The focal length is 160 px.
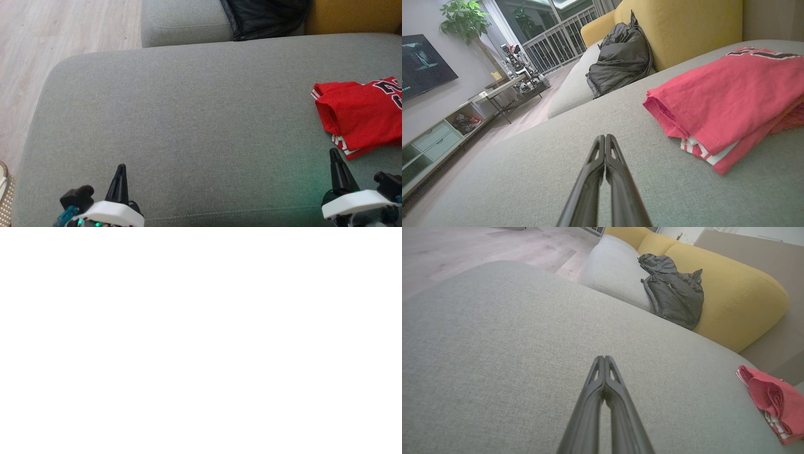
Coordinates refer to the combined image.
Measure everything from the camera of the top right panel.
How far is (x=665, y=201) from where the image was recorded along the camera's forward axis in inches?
7.01

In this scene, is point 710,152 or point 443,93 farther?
point 443,93

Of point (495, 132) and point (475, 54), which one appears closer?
point (495, 132)

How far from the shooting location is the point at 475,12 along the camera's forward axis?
10.267 feet

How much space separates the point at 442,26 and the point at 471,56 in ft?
2.138

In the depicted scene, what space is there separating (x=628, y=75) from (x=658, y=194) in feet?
1.602

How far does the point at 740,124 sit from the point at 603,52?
64.1 cm

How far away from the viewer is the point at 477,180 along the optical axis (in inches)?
15.58

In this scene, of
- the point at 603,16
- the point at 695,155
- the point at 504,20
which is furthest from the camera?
the point at 504,20

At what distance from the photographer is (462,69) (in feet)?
9.395

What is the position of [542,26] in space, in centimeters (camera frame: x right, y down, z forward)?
(-153.2, -221.1, 393.3)

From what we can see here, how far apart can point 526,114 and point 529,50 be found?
2.690 meters

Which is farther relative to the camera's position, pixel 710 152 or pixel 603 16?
pixel 603 16

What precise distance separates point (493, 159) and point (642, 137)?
1.482 ft

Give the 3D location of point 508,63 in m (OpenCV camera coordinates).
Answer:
(-1.784, -0.945, 2.939)

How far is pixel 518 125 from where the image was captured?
2042mm

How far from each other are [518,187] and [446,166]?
267.2 centimetres

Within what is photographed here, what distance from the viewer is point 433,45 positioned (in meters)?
2.489

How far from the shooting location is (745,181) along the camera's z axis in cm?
15.8

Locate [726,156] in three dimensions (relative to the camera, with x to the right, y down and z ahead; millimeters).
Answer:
(141, 49, 174)

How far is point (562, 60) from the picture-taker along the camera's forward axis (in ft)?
14.044

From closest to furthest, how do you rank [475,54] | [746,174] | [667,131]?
[746,174], [667,131], [475,54]

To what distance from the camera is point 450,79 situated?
2514 mm
